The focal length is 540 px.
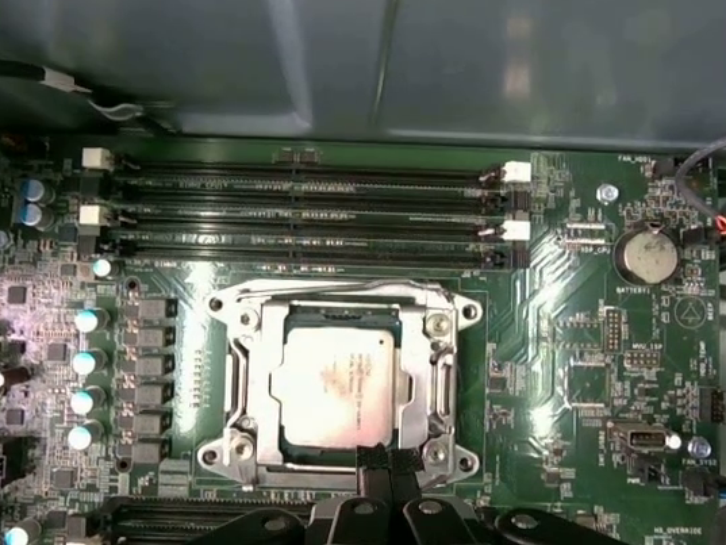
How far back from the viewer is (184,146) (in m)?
0.199

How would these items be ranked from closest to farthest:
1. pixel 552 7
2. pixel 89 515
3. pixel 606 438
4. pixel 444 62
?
pixel 552 7 < pixel 444 62 < pixel 89 515 < pixel 606 438

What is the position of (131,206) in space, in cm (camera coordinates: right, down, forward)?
(-8.6, -2.5, 19.6)

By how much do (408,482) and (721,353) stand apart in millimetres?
161

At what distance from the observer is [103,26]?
0.427 ft

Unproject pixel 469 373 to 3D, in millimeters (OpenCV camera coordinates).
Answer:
(40, 38, 200)

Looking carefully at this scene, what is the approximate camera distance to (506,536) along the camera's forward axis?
0.103m

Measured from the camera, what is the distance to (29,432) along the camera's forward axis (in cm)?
19.5

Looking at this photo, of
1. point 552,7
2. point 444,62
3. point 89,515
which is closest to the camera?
point 552,7

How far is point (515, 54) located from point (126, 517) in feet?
0.641

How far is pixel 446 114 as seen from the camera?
176 millimetres

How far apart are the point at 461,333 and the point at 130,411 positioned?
126 mm

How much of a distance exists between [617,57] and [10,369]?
0.708ft

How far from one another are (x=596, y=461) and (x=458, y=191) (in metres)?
0.113

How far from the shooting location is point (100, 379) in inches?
7.71

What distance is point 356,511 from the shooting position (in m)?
0.109

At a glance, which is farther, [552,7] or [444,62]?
[444,62]

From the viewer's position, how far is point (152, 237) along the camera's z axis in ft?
0.647

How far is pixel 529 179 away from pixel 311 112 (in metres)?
0.079

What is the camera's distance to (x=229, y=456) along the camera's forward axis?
193mm

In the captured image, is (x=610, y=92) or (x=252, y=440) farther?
(x=252, y=440)

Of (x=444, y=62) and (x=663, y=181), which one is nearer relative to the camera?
(x=444, y=62)

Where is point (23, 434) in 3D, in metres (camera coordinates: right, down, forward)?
(-0.125, 0.060, 0.195)
